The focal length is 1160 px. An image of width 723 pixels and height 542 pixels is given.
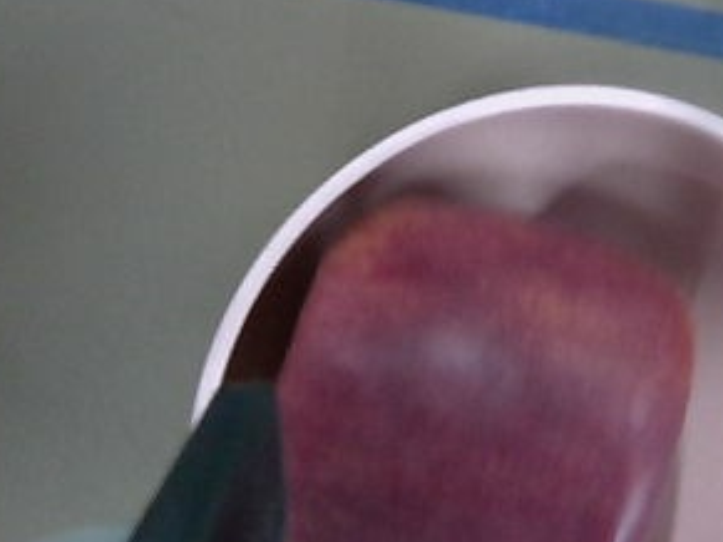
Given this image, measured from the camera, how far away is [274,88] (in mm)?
232

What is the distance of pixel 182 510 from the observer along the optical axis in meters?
0.12

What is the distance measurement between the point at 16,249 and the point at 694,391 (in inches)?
5.43

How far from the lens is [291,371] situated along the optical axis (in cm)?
19.9

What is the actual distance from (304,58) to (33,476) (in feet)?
0.32

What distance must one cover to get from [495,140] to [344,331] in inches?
2.17

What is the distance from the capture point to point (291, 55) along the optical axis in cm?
23.1

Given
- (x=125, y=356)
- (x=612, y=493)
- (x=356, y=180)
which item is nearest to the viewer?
(x=612, y=493)

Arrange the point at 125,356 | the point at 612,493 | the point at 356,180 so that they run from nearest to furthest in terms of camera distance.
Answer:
the point at 612,493 < the point at 356,180 < the point at 125,356

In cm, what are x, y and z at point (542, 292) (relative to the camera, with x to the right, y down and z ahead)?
(3.1, 0.4, 19.8)

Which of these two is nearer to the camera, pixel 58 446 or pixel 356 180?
pixel 356 180

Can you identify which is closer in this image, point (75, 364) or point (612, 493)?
point (612, 493)

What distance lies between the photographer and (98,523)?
0.25 meters

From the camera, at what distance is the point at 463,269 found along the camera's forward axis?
0.20 metres

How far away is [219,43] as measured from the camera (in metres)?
0.23

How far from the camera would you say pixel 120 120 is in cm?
23.0

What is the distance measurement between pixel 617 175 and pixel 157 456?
0.354ft

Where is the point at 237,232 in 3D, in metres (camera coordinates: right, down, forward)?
(-0.024, -0.008, 0.237)

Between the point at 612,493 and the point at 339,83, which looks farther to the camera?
the point at 339,83

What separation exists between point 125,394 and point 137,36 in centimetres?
7.0

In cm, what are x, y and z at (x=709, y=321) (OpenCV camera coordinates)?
(7.2, 1.1, 23.9)

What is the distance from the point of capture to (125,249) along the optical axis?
9.29 inches
